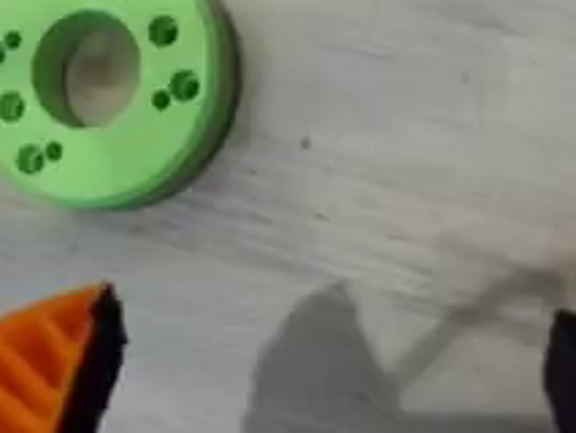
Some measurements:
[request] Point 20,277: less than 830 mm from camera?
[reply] Yes
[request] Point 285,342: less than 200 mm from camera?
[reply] No
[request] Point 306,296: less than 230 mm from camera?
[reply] No
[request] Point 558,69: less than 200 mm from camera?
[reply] No
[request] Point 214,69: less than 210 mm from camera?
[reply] No
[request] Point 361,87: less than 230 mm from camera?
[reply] No
